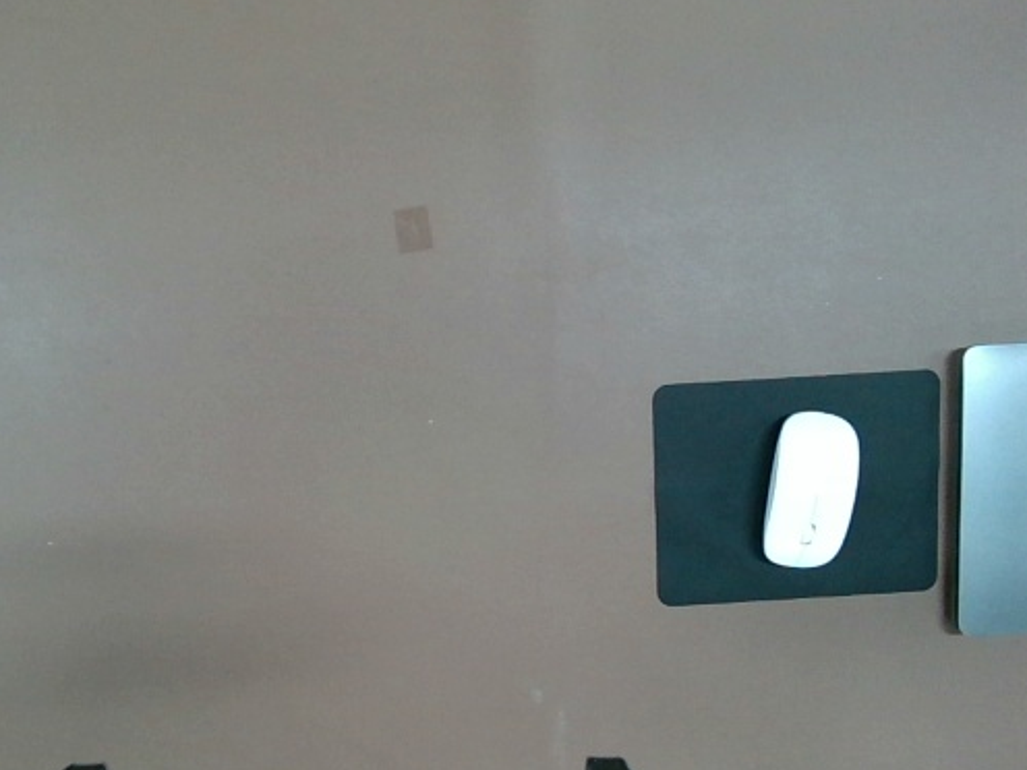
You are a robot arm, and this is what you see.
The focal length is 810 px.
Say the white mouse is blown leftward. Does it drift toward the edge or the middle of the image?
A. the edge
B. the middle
B
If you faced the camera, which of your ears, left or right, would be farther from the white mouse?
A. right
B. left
A
